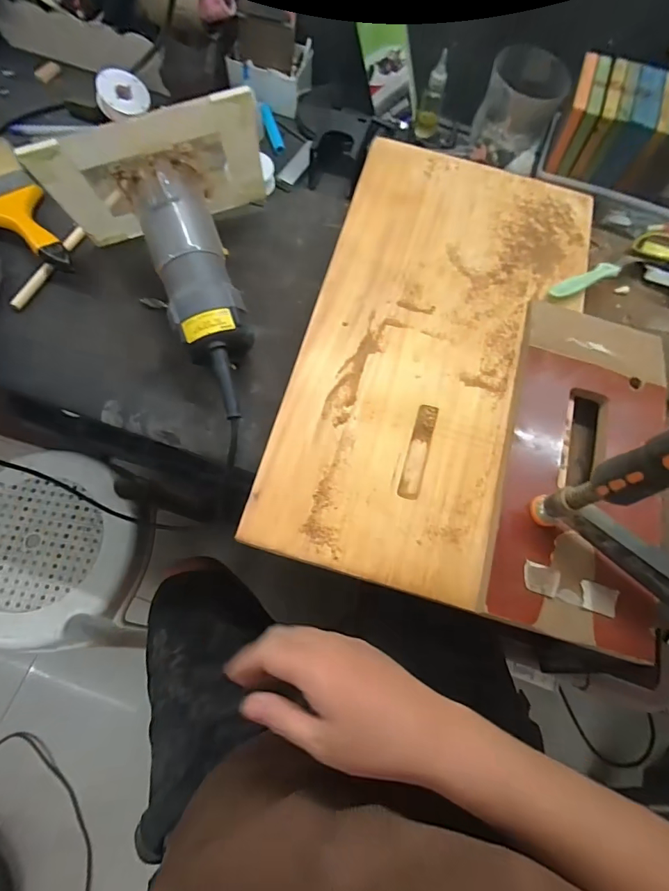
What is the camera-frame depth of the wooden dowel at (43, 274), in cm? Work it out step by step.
Opposite edges: (82, 230), (13, 309)
Real size parallel to the image plane ~ 11.9 cm
Size in pixels = sqrt((82 - 13)**2 + (309 - 230)**2) = 105 px
Focal length ~ 430 px
Depth = focal length * real size / size in pixels = 430 * 11.9 / 105 = 48.7 cm
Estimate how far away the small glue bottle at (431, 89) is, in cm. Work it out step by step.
Opposite edges: (444, 48), (422, 139)
Real size parallel to the image plane ~ 12.6 cm
Size in pixels = sqrt((444 - 422)**2 + (139 - 48)**2) = 94 px
Depth = focal length * real size / size in pixels = 430 * 12.6 / 94 = 57.6 cm
